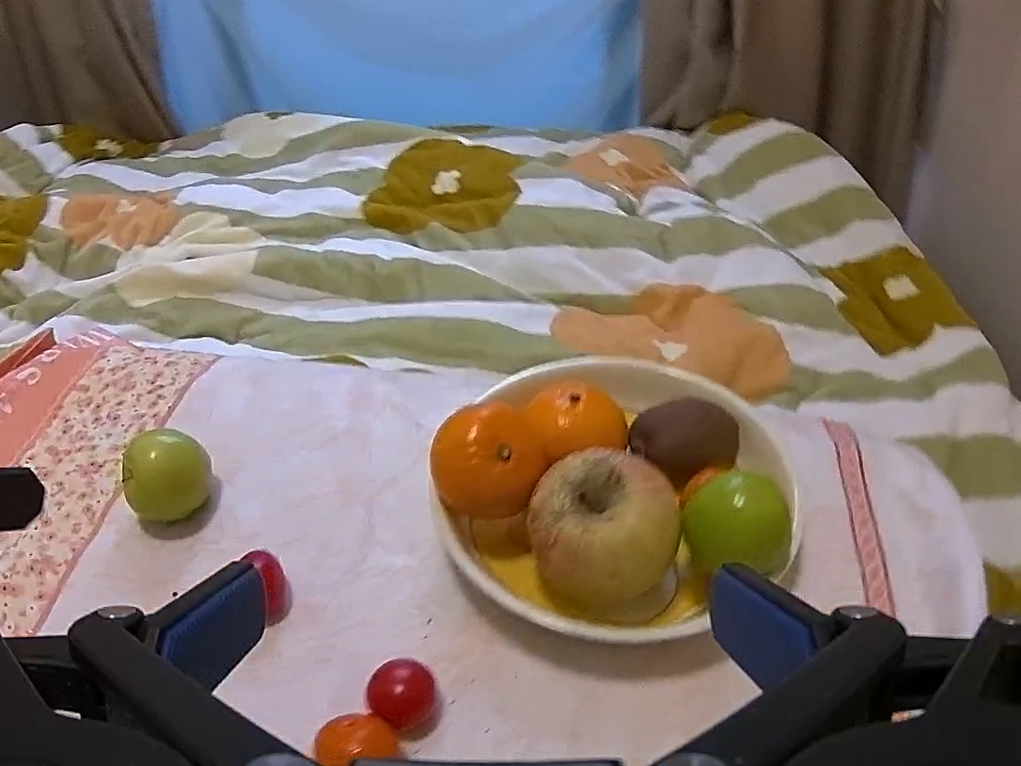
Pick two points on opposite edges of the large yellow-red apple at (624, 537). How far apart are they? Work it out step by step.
Real size ≈ 6.9 cm
Edges: (527, 532), (680, 540)
Size in pixels = sqrt((680 - 527)^2 + (540 - 532)^2) = 153 px
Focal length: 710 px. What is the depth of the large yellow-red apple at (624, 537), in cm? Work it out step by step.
Distance = focal length * real size / size in pixels = 710 * 6.9 / 153 = 32.0 cm
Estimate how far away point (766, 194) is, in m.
1.052
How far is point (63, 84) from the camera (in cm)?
137.3
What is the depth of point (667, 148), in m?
1.237
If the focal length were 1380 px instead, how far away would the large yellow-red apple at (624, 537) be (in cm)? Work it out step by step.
Distance = focal length * real size / size in pixels = 1380 * 6.9 / 153 = 62.2 cm
